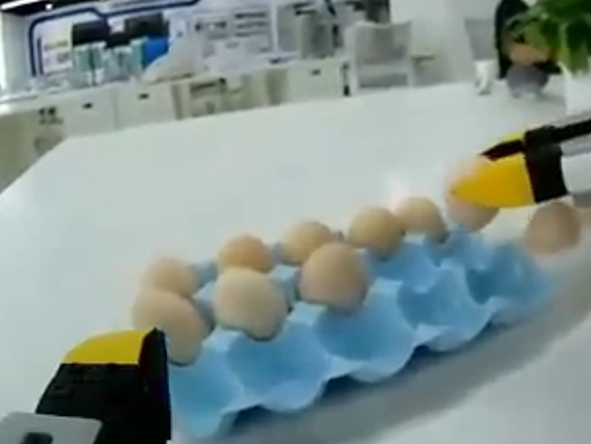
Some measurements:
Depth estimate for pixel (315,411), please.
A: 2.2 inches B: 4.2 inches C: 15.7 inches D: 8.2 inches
D
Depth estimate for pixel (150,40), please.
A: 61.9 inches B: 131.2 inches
B
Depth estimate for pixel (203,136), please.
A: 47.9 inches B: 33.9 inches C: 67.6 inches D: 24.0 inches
B
